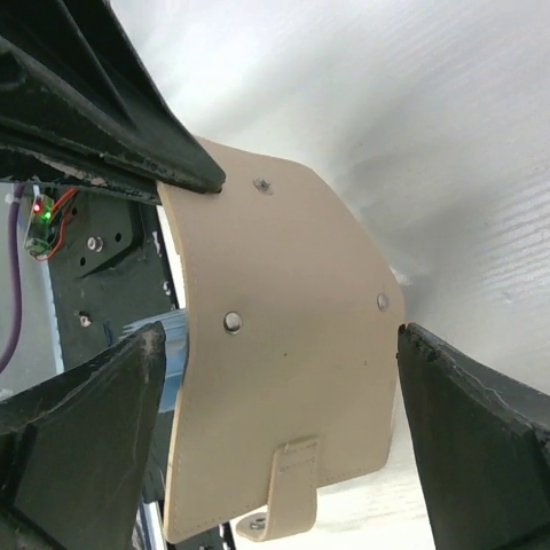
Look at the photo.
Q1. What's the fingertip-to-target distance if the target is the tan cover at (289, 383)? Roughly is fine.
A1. 2 cm

